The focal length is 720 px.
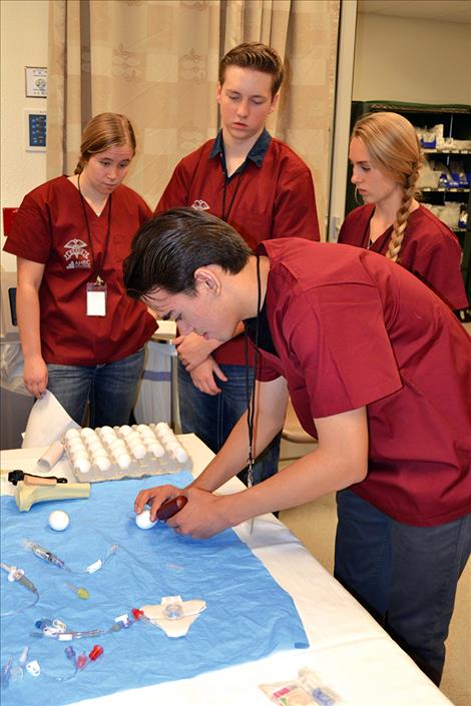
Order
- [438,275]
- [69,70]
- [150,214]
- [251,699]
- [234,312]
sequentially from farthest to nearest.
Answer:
[69,70]
[150,214]
[438,275]
[234,312]
[251,699]

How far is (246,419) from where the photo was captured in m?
1.41

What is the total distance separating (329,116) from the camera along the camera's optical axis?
328cm

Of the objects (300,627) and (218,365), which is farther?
(218,365)

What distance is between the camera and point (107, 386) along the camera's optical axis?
7.09 ft

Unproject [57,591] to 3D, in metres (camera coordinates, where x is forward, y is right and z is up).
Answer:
(1.14, -0.28, -0.38)

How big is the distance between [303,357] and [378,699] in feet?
1.53

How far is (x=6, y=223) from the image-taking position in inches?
116

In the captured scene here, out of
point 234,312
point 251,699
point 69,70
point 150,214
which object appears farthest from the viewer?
point 69,70

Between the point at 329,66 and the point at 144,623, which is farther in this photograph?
the point at 329,66

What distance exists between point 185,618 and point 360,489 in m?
0.42

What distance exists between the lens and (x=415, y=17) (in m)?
5.52

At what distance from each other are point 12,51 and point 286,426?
181 cm

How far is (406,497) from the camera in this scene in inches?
48.1

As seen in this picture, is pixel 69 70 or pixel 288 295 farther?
pixel 69 70

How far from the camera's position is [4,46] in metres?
2.82

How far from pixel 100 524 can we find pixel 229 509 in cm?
28

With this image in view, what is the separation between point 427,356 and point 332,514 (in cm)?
180

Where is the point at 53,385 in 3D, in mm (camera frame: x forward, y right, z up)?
(2068, -519, -92)

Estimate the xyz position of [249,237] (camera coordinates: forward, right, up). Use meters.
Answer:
(1.88, 0.04, 0.30)

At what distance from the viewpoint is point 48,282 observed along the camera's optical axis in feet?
6.83

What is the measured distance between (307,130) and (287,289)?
2343mm

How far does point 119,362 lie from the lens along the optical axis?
2.16 metres
